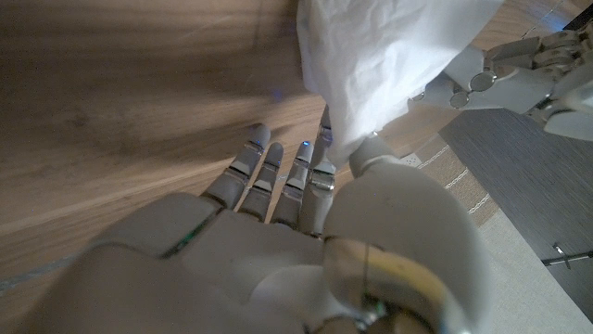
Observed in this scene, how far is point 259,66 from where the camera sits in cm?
13.0

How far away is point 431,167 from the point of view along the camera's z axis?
2.293 ft

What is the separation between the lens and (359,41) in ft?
0.287

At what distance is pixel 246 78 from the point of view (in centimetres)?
13.4

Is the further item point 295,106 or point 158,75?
point 295,106

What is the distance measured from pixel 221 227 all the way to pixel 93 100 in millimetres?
97

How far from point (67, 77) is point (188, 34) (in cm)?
5.3

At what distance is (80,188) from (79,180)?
0.036 feet

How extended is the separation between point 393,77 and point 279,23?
0.218ft

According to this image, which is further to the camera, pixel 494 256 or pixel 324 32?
pixel 494 256

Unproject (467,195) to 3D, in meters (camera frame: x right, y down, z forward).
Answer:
(0.552, 0.063, 0.683)

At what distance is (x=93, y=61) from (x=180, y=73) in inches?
1.31

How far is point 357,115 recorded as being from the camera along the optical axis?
0.093m

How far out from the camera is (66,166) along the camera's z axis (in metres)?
0.127

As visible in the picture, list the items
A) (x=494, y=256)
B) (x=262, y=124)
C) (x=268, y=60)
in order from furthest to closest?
(x=494, y=256) → (x=262, y=124) → (x=268, y=60)

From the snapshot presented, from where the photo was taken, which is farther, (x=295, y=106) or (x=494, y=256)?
(x=494, y=256)

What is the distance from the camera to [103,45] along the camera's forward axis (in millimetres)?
85

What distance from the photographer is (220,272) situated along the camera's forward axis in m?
0.058

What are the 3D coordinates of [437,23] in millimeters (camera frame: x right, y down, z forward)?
(62, -62, 93)

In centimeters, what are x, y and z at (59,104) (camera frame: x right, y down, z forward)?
(-11.1, -3.0, 9.6)

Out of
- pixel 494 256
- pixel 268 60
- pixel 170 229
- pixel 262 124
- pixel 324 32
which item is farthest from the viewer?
pixel 494 256

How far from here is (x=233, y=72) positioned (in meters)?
0.126

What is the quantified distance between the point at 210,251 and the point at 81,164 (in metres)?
0.134
